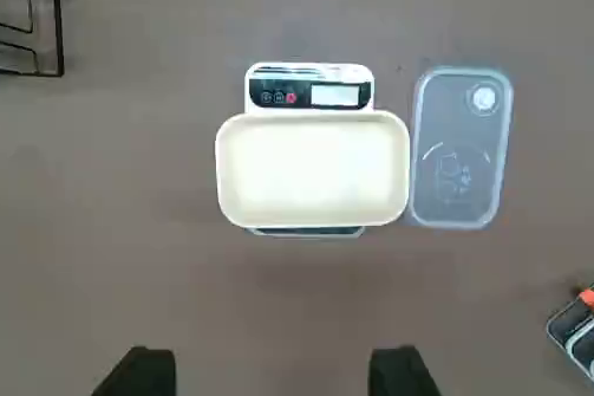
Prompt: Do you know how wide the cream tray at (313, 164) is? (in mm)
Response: 129 millimetres

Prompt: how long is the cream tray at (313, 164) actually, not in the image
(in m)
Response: 0.199 metres

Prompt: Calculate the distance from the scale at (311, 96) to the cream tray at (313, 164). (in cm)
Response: 8.0 centimetres

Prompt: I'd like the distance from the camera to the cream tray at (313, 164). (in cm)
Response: 51.9 centimetres

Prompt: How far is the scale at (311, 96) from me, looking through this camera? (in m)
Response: 0.527 metres

